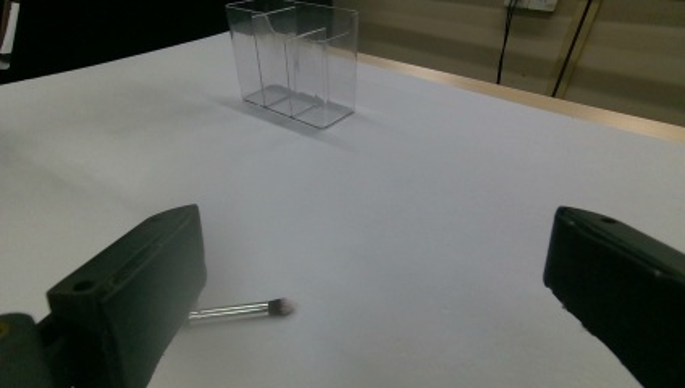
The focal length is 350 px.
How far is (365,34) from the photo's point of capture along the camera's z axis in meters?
1.639

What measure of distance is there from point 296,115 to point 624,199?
293 mm

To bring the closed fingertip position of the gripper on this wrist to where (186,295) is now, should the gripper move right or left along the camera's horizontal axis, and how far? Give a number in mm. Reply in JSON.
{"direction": "left", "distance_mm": 43}

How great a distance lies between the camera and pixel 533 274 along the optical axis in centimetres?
21.0

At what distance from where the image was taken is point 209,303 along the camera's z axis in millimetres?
195

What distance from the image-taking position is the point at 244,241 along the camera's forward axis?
9.14 inches

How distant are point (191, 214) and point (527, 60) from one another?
153.4cm

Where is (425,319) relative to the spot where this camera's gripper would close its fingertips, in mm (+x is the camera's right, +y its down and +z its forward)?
(36, 61, 75)

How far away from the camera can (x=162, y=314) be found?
0.226 ft

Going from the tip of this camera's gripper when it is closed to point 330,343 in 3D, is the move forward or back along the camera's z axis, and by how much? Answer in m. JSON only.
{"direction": "forward", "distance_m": 0.064}

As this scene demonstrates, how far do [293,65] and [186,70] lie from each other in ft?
0.800

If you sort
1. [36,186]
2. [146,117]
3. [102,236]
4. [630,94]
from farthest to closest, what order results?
[630,94] > [146,117] > [36,186] > [102,236]

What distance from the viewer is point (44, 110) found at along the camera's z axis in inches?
15.35

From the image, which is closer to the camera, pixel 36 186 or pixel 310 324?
pixel 310 324

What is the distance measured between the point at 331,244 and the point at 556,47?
140.2 centimetres

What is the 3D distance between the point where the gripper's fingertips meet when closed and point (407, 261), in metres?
0.117

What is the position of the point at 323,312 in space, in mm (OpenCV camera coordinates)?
(-10, 65, 190)

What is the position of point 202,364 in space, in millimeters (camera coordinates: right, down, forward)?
(-67, 82, 167)

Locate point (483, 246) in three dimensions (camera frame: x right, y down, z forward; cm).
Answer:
(9.3, 3.5, 22.8)

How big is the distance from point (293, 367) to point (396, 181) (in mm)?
165

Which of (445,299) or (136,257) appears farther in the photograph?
(445,299)

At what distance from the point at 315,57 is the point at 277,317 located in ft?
0.733

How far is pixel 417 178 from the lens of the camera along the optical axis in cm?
28.8

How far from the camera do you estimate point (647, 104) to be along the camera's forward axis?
1.200 m

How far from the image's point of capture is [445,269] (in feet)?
0.702

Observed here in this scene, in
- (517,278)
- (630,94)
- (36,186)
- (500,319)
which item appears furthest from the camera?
(630,94)

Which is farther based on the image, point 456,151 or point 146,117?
point 146,117
